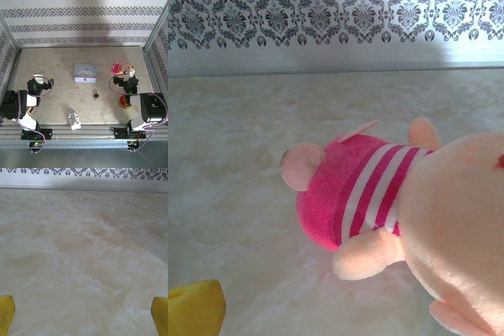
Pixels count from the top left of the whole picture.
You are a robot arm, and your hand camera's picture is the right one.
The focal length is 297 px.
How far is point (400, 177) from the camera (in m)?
0.168
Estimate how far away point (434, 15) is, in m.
0.389
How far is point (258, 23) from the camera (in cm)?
40.5
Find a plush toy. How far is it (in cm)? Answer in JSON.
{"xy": [451, 225], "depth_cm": 13.2}
